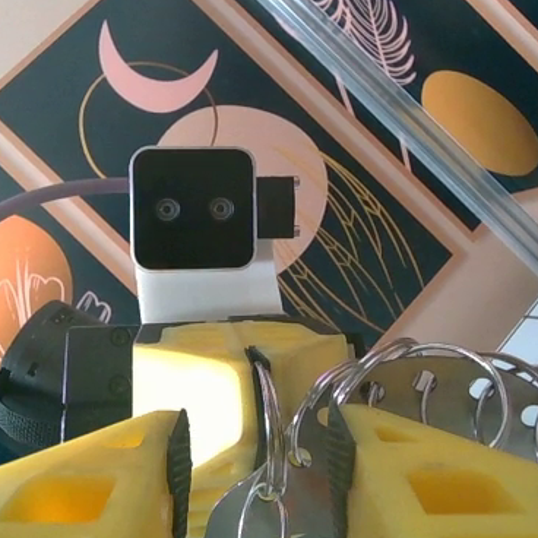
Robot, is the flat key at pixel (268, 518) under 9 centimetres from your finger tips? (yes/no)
yes
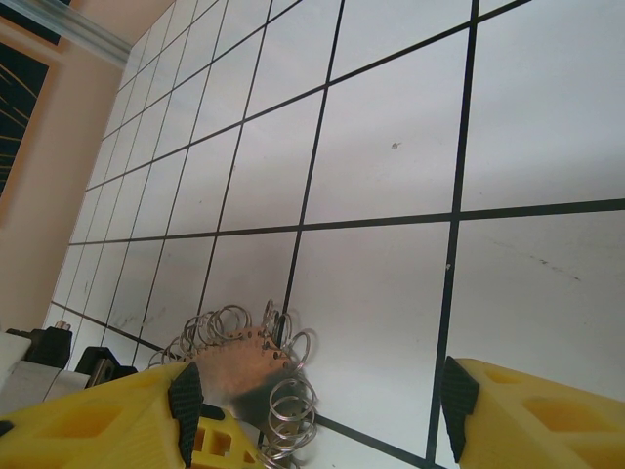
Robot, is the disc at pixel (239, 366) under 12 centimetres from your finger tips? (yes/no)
no
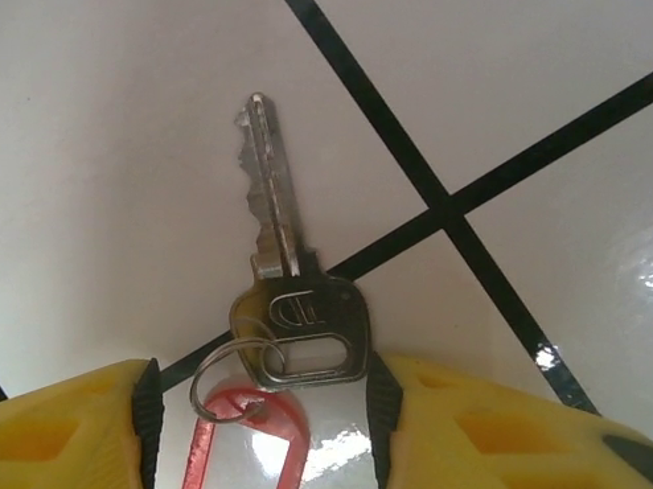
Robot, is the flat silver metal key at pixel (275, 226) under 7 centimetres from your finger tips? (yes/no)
yes
